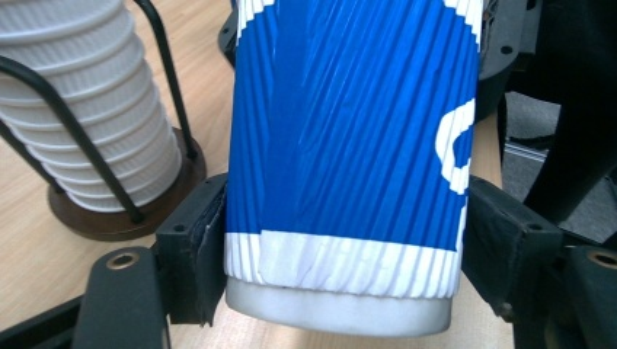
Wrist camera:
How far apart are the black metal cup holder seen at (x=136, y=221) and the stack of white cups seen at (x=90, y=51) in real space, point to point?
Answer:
11.0 centimeters
